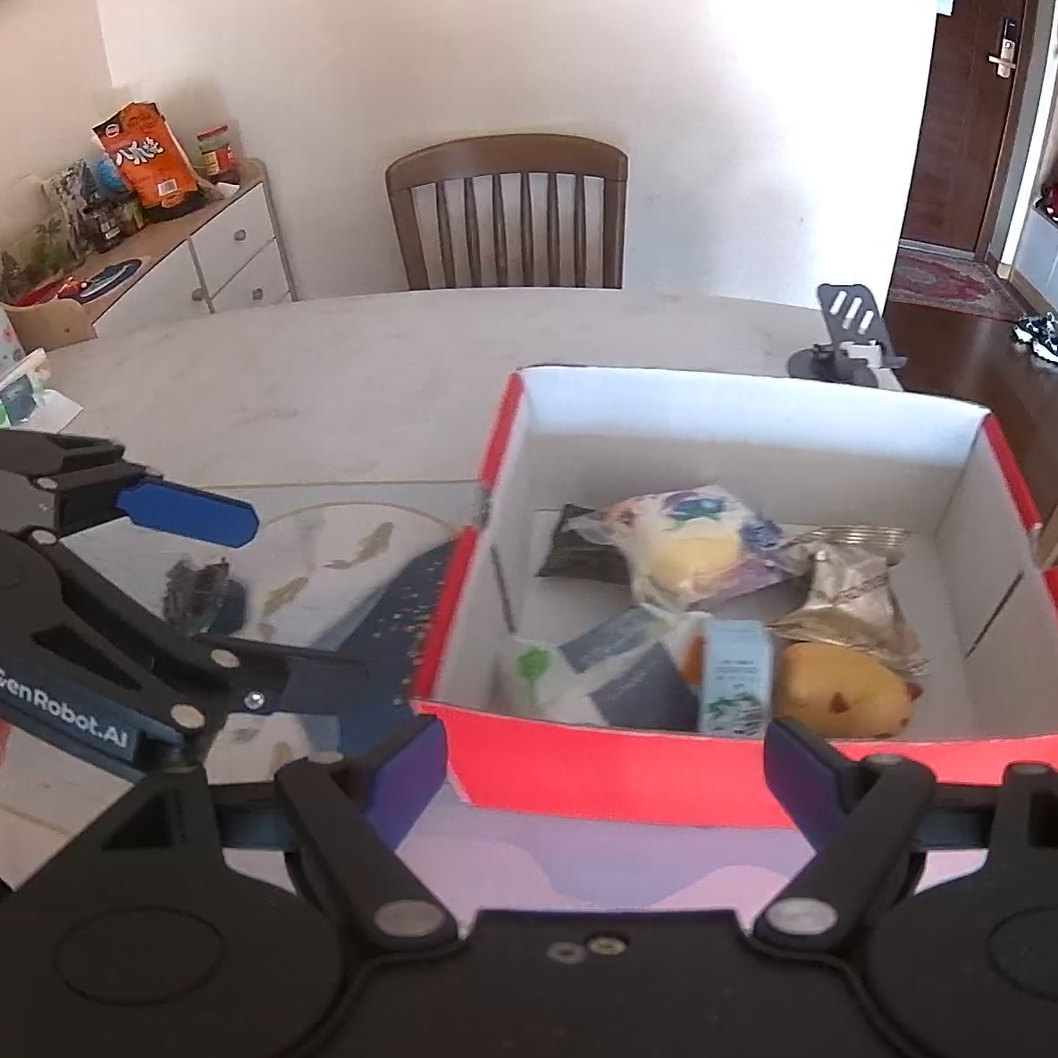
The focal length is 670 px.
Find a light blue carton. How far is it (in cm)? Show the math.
Pixel: (734, 675)
Edges: (700, 677), (772, 681)
Size in pixels = √((772 - 700)² + (681 - 677)²) = 72 px
True size ≈ 3.1 cm
Distance from the camera = focal length · true size / size in pixels = 670 · 3.1 / 72 = 28.8 cm
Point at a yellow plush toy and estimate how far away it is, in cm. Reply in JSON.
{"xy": [838, 699], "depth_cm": 27.9}
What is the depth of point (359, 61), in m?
0.820
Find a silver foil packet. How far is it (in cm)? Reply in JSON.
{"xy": [846, 586], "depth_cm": 31.7}
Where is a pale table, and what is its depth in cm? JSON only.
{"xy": [309, 382], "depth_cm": 51.9}
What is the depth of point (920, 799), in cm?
7.8
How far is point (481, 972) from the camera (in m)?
0.051
